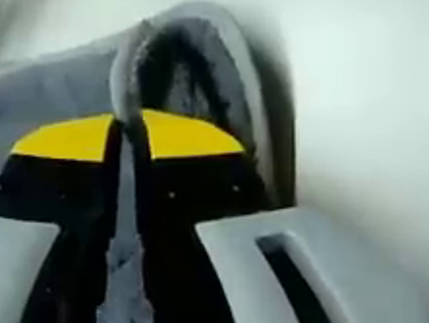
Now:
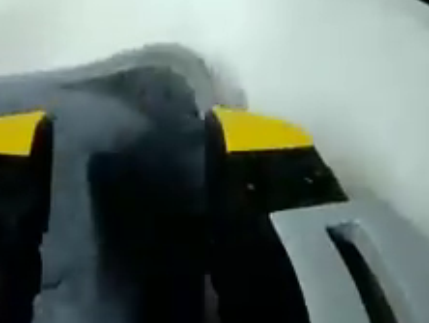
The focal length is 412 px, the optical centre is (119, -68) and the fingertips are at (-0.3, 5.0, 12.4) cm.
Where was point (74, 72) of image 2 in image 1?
[122, 39]
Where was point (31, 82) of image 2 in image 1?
[88, 56]
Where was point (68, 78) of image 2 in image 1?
[117, 46]
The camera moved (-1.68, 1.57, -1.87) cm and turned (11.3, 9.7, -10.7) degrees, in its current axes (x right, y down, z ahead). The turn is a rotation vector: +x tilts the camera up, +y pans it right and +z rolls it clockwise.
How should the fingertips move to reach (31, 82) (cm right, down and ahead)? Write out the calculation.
Same point in image 1: (88, 56)
Lens distortion: too large to triangulate
Depth by eye ≈ 19.2 cm
Right of the camera ≈ -4.3 cm
Down from the camera ≈ 7.4 cm
From the fingertips = (right, down, depth) - fingertips = (-4.3, 7.4, 19.2) - (-0.3, 5.0, 12.4) = (-4.0, 2.4, 6.8) cm
Would the fingertips close on that exact spot? no
